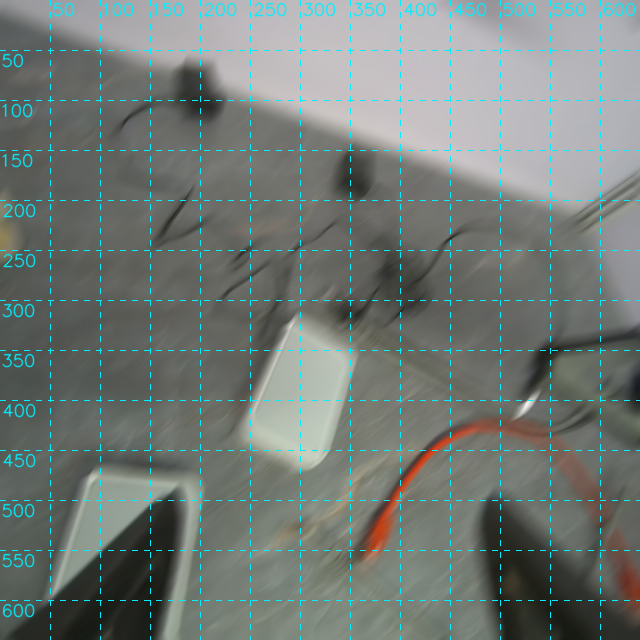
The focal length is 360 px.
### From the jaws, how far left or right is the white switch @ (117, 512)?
Left 5.1 inches

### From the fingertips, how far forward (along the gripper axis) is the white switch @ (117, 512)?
3.7 inches

